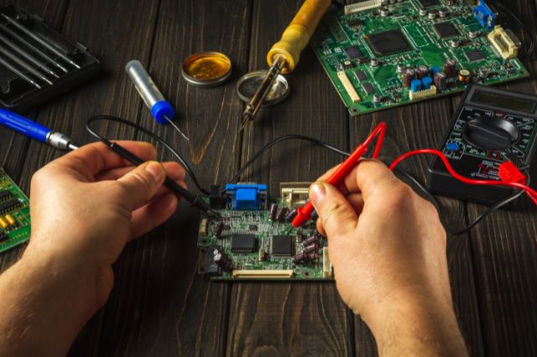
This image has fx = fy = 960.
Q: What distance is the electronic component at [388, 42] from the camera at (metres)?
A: 0.76 metres
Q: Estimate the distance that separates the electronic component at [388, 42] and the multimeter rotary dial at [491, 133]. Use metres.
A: 0.13 metres
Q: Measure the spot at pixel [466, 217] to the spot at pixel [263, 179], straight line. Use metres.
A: 0.15 metres
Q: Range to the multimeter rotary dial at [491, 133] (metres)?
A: 0.67 metres
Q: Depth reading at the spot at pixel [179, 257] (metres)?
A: 0.64 metres
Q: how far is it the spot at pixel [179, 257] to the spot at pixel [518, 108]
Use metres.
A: 0.26 metres
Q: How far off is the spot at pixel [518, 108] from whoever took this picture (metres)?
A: 0.68 metres
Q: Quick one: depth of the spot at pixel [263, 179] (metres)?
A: 0.69 metres
